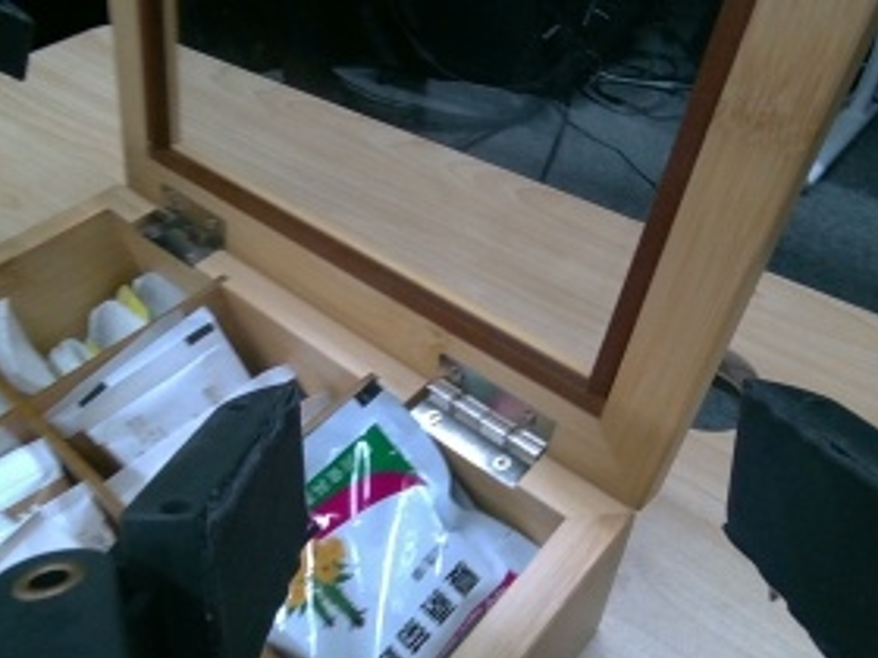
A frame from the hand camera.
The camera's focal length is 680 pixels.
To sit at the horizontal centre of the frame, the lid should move left.
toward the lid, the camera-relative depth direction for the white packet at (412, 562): farther
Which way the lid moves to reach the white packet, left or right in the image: left.
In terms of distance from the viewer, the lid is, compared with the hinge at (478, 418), farther.
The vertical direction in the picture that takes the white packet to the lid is up.
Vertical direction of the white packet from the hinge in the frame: down
